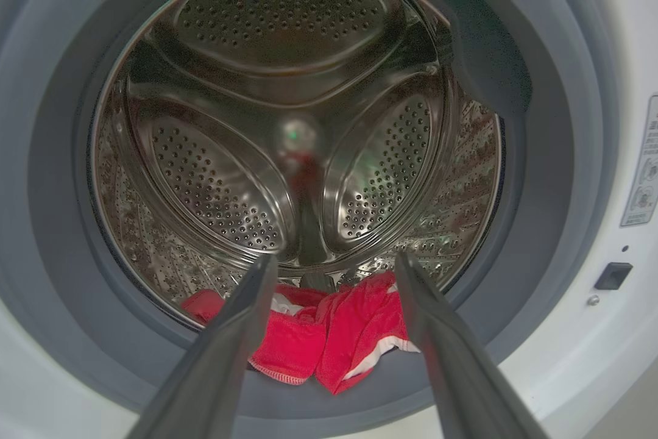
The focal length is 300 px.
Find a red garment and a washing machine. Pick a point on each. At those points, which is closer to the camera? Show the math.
Red garment: pixel (328, 339), depth ≈ 26.7 cm
Washing machine: pixel (577, 168), depth ≈ 15.2 cm
Depths: 15.2 < 26.7
Closer to the camera: washing machine
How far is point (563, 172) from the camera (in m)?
0.16
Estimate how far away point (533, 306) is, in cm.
19.5
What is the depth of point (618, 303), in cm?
20.7
